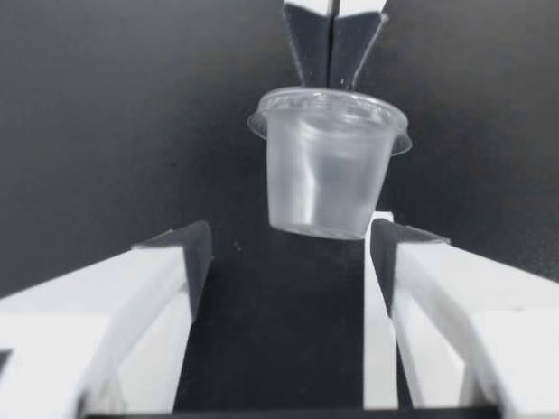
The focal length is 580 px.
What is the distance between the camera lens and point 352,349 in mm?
135

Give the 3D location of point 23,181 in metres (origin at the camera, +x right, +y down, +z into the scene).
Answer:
(-0.069, -0.008, 0.157)

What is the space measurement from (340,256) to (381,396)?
0.035 meters

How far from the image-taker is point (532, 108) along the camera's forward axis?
0.522ft

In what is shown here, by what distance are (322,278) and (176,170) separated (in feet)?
0.161

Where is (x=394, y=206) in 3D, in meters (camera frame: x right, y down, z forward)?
(0.030, -0.001, 0.148)

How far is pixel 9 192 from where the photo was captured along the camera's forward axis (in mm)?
155

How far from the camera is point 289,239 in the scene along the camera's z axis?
14.8cm

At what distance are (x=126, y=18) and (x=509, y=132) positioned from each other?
0.120 metres

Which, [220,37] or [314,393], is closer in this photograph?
[314,393]

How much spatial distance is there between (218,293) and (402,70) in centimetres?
8.3

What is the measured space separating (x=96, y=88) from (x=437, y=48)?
10.1cm

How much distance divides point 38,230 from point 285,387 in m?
0.075

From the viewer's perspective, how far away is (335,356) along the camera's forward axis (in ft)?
0.442

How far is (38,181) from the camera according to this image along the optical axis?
0.156 meters

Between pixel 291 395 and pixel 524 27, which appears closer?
pixel 291 395

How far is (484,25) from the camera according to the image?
0.569 ft

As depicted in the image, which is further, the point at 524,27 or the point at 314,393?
the point at 524,27

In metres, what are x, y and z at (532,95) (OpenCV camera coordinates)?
(0.072, -0.033, 0.161)

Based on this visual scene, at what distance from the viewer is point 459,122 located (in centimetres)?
15.7

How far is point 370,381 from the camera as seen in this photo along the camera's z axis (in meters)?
0.132
